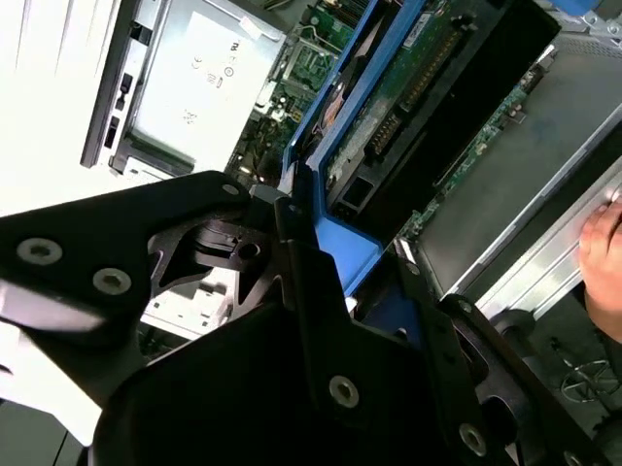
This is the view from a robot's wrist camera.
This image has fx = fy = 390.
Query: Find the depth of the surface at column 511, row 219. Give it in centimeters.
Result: 32.7
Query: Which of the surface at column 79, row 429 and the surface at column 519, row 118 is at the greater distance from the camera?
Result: surface at column 519, row 118
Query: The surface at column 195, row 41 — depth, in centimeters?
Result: 26.4
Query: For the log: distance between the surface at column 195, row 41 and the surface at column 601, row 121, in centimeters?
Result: 30.3
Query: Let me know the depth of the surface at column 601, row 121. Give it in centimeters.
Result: 28.6
